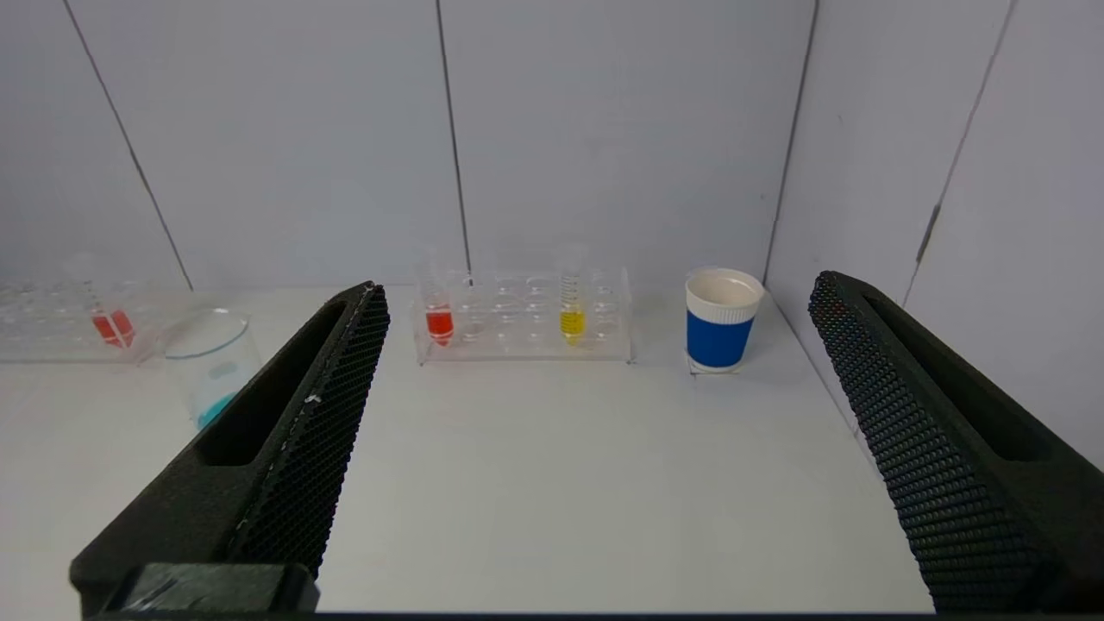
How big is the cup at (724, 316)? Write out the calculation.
True size ≈ 10.8 cm
Edge pixels: (724, 268), (724, 371)
Apparent size = 371 - 268 = 103 px
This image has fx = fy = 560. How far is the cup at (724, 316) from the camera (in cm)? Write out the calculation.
Depth = focal length * true size / apparent size = 560 * 10.8 / 103 = 58.7 cm
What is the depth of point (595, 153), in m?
0.668
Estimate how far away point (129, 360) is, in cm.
63.8
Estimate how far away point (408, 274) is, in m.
0.767
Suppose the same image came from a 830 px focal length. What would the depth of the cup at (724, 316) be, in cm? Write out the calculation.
Depth = focal length * true size / apparent size = 830 * 10.8 / 103 = 87.0 cm
